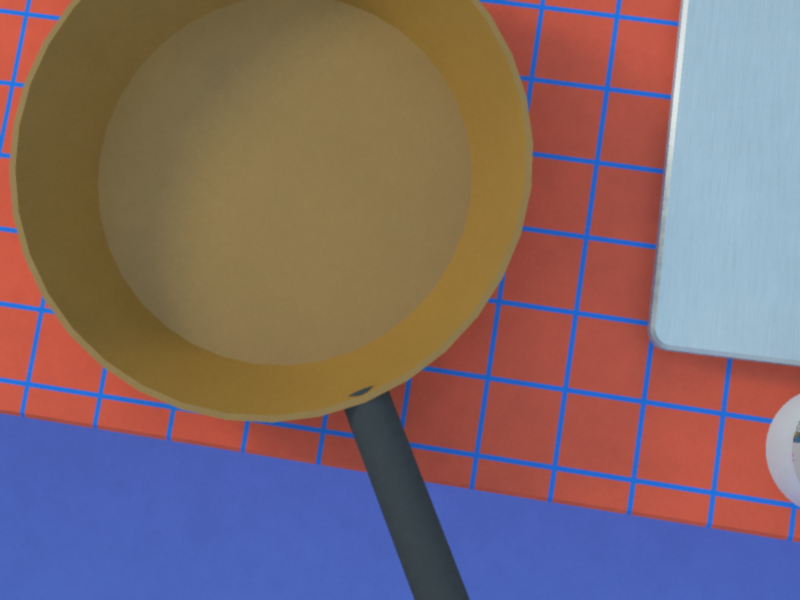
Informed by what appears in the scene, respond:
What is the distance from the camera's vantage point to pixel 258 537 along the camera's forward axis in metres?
1.107

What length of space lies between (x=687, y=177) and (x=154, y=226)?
25.9 cm

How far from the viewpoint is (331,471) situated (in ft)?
3.641

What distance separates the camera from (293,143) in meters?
0.514

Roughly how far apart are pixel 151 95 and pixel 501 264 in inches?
7.88

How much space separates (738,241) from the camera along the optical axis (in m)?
0.485

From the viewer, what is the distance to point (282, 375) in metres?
0.493

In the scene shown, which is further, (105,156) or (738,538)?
(738,538)

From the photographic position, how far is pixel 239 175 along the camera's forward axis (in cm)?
51.4

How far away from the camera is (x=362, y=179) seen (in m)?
0.510

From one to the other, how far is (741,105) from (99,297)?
1.040 ft

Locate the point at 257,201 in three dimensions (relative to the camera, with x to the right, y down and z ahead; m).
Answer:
(-0.070, -0.048, 0.512)

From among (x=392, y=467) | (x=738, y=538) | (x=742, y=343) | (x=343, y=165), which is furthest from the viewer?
(x=738, y=538)

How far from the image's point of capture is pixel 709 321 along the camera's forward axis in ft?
1.582

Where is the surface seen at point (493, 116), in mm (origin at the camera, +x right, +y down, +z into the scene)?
(44, -86, 487)

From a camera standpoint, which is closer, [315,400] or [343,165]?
[315,400]

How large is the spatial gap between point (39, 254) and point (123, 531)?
70.6 centimetres
